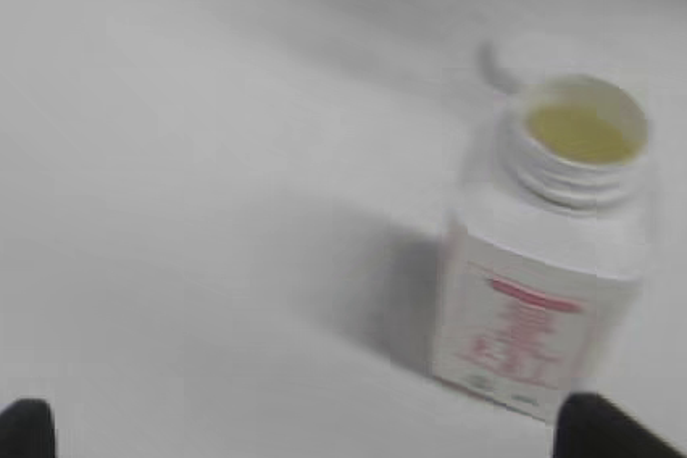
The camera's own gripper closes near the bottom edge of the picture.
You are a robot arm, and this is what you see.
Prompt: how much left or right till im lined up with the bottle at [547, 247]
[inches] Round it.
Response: 3in to the right

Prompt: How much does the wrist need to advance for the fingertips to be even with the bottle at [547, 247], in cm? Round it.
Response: roughly 11cm

